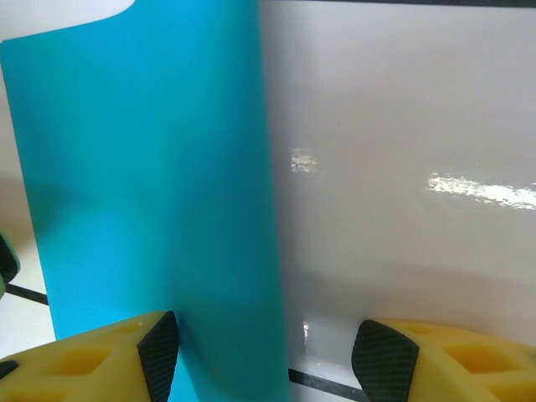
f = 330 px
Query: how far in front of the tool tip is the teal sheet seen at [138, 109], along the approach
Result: 1.4 centimeters.
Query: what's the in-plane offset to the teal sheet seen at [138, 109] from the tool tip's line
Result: 3.4 centimeters to the left; 5.7 centimeters up.
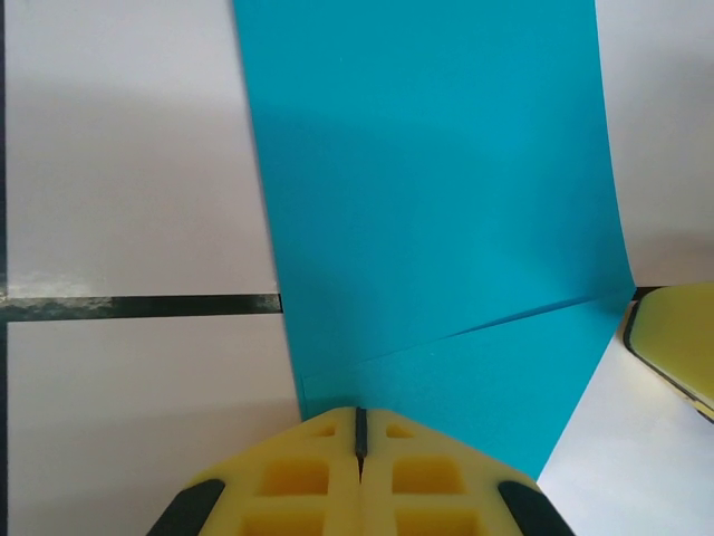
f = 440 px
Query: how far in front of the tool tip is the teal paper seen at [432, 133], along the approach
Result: 3.7 centimeters.
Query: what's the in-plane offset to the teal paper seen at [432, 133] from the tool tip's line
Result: 1.6 centimeters to the right; 5.5 centimeters up.
